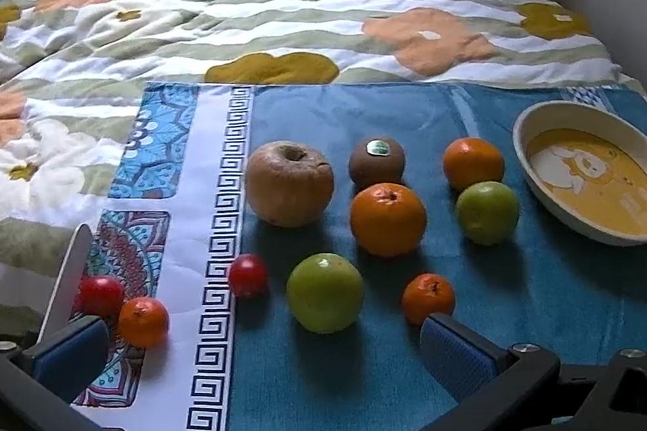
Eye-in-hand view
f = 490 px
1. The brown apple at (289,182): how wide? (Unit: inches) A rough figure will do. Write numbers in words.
Three inches.
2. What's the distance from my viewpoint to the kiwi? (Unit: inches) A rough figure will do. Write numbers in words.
Seventeen inches.
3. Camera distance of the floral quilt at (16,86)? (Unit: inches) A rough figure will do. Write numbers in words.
Forty inches.
